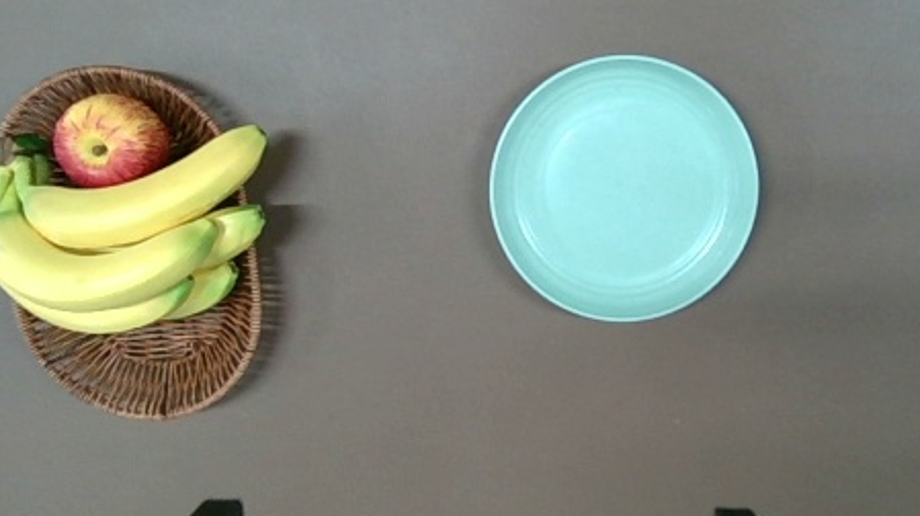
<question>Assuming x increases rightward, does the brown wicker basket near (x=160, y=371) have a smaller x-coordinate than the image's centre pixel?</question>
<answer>yes</answer>
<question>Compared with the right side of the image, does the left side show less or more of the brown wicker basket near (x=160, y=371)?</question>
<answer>more</answer>
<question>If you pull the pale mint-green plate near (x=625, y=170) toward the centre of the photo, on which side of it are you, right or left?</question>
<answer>left</answer>
